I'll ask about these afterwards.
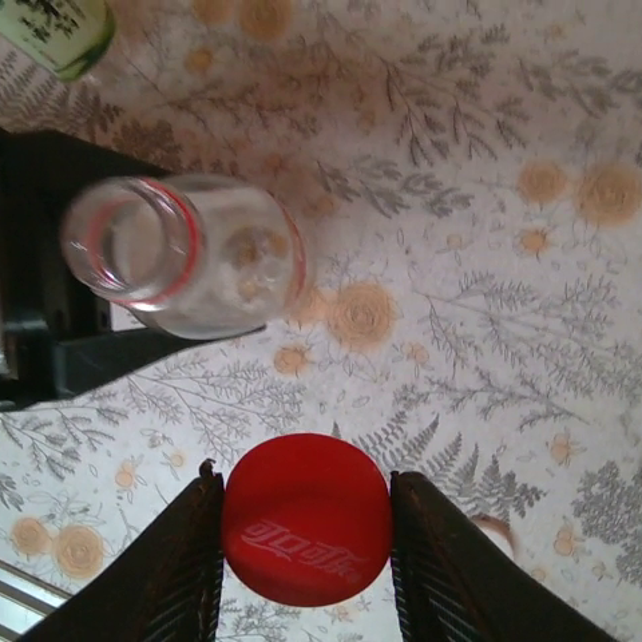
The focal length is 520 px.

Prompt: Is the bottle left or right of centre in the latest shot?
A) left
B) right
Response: A) left

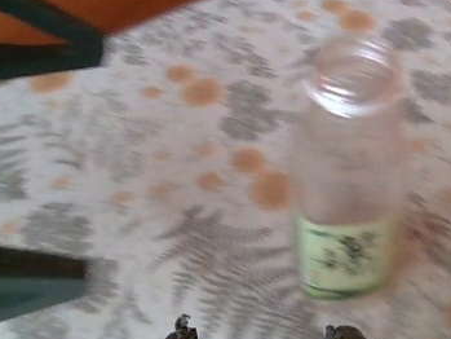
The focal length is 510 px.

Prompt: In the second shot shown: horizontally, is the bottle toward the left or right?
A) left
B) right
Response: B) right

